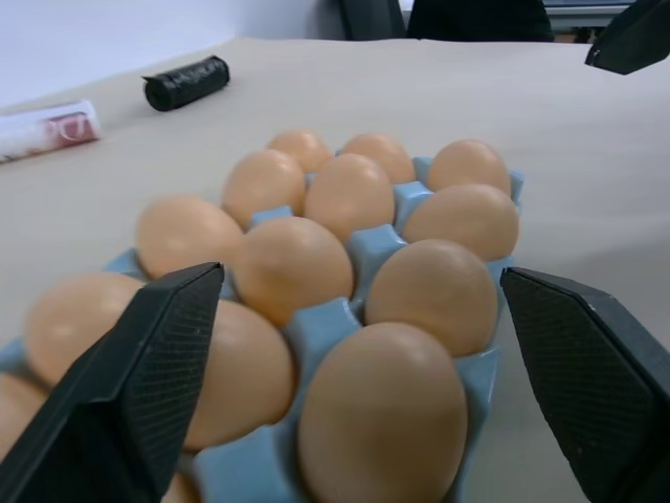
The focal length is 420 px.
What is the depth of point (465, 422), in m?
0.100
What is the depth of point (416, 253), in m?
0.138
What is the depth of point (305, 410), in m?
0.104
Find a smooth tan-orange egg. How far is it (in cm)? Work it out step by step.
Position in the image: (294, 266)
Opposite edges: (238, 288), (341, 244)
Size in the image = sqrt((341 - 238)**2 + (288 - 244)**2) = 112 px
Real size ~ 4.0 cm
Depth = focal length * real size / size in the image = 420 * 4.0 / 112 = 15.0 cm
